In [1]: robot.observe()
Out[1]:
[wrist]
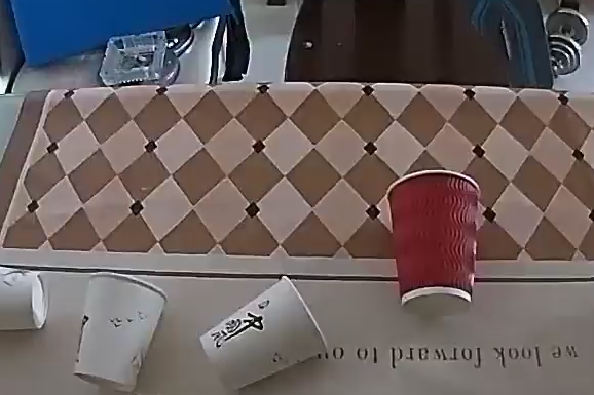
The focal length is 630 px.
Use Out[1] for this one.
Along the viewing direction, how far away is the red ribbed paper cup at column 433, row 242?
53.3 centimetres

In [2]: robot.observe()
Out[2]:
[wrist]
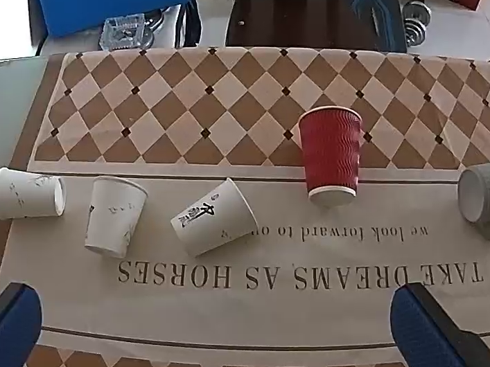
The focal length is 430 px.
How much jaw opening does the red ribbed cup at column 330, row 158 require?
7.8 centimetres

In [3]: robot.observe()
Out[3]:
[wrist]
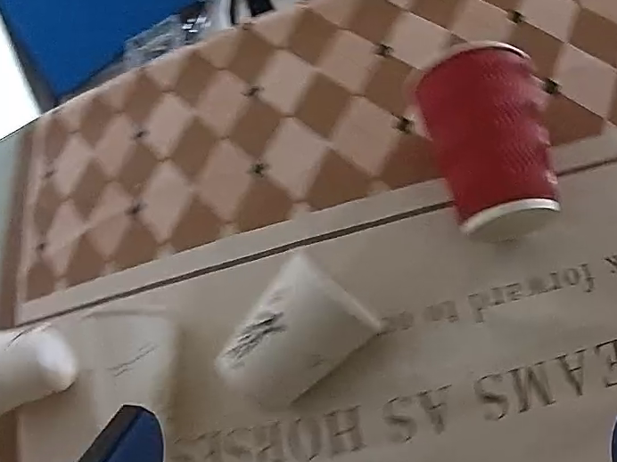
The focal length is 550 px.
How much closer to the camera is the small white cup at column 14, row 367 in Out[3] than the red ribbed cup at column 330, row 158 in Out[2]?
15.3 centimetres

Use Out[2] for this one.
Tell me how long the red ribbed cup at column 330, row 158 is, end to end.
12.8 centimetres

